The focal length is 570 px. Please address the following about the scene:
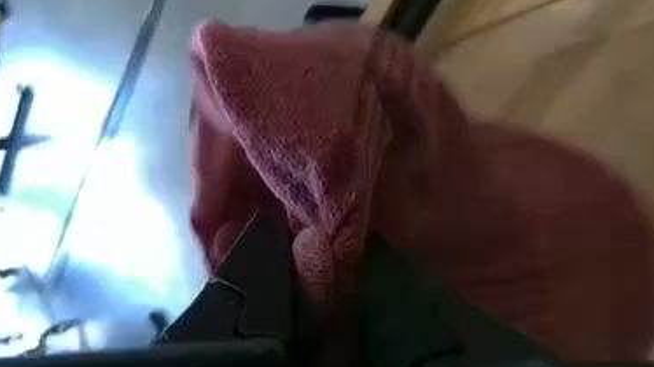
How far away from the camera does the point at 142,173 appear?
2184mm

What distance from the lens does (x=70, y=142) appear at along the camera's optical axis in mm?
2517

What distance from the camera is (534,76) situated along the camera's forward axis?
1.127 ft

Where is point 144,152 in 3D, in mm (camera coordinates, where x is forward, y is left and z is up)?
(2154, 715, 119)

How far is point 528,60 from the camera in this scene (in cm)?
34.4

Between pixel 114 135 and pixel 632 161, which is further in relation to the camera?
pixel 114 135

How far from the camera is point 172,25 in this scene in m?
1.924

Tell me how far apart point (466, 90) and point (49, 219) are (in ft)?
9.332

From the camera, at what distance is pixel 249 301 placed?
0.070m

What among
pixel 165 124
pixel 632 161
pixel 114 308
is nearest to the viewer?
pixel 632 161

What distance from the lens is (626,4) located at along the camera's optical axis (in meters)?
0.309

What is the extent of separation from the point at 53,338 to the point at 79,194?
849 millimetres

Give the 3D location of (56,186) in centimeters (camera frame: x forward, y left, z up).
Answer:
(267.0, 132.4, -1.4)

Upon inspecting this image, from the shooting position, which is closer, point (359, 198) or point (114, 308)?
point (359, 198)

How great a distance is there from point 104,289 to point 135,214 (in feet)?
1.630

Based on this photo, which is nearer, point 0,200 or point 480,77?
point 480,77

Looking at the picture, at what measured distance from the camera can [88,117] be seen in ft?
7.812

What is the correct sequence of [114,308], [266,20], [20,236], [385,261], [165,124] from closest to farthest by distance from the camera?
[385,261] → [266,20] → [165,124] → [114,308] → [20,236]

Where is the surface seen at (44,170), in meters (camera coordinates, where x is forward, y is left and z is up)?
(2.731, 1.421, 0.064)

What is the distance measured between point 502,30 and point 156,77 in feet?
6.097

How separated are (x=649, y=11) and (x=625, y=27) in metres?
0.013

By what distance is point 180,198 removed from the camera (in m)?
2.043

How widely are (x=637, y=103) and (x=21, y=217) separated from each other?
327.0cm
